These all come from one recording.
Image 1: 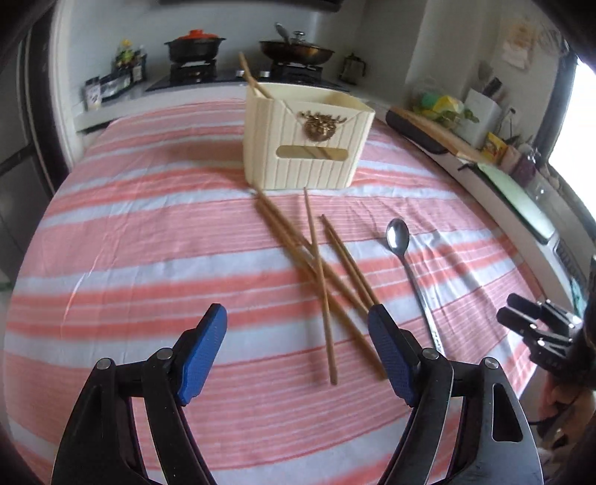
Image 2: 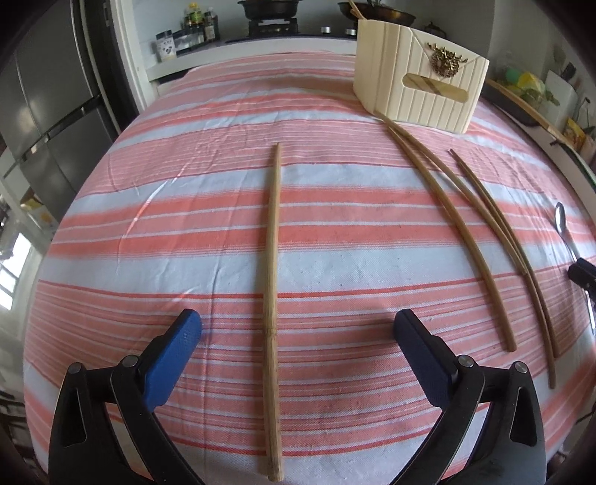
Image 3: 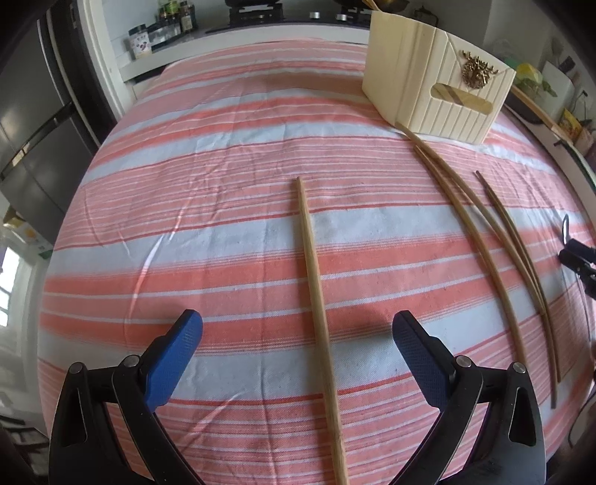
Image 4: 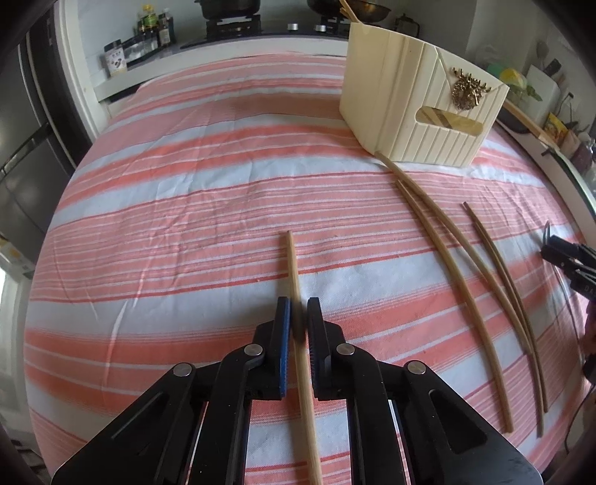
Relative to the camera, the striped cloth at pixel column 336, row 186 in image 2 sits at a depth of 6 inches.
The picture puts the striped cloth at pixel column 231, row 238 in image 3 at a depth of 5 inches.
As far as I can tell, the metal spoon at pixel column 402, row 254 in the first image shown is 10 inches from the camera.
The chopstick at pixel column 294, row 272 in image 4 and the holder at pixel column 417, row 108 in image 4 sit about 7 inches from each other.
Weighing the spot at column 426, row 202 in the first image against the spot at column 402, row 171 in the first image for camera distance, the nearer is the spot at column 426, row 202 in the first image.
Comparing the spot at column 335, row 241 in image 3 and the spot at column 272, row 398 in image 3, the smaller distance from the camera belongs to the spot at column 272, row 398 in image 3.
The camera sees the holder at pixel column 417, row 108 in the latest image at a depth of 6 inches.
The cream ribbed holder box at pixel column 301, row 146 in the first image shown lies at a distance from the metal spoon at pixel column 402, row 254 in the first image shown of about 7 inches.
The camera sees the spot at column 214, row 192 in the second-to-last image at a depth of 6 inches.
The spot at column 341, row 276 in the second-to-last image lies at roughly 5 inches from the camera.
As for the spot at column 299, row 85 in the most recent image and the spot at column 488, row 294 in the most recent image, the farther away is the spot at column 299, row 85 in the most recent image.
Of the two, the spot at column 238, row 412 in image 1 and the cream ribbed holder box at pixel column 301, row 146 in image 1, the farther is the cream ribbed holder box at pixel column 301, row 146 in image 1.
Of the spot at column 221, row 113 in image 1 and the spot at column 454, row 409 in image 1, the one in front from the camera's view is the spot at column 454, row 409 in image 1.
